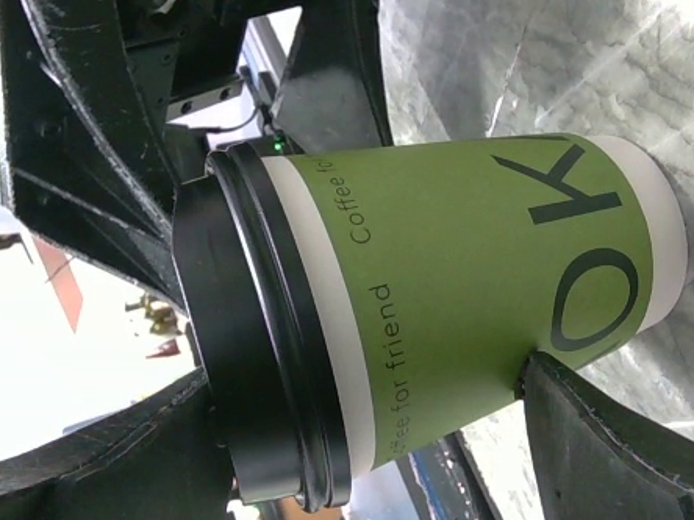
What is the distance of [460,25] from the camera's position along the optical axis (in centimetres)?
24.0

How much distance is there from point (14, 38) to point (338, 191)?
92 mm

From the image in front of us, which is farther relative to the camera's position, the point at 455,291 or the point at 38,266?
the point at 38,266

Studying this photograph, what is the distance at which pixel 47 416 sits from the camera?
2751mm

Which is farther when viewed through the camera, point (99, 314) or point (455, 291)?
point (99, 314)

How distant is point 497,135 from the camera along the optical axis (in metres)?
0.232

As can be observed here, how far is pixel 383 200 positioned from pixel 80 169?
4.25 inches

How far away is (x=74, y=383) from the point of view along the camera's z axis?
2823mm

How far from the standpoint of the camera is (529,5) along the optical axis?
0.196 meters

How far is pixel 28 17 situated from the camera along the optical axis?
0.145 m

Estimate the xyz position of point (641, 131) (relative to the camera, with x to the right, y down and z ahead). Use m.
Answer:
(0.079, -0.035, 0.160)

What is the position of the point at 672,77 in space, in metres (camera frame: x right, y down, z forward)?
(0.080, -0.045, 0.146)

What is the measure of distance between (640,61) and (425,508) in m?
0.365

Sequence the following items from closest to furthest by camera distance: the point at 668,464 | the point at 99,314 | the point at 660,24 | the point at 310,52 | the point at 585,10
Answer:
the point at 668,464
the point at 660,24
the point at 585,10
the point at 310,52
the point at 99,314

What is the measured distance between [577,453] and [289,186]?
0.073 metres

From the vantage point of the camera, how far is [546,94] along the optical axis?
19.7cm

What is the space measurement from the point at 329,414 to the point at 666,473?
0.203 feet

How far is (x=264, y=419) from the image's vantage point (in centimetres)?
11.5

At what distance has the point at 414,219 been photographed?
128 mm

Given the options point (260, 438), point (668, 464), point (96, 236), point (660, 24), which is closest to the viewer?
point (668, 464)

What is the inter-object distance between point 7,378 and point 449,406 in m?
3.068

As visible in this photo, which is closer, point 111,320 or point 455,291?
point 455,291

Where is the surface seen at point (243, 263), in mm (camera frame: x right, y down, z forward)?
(-19, 1, 117)
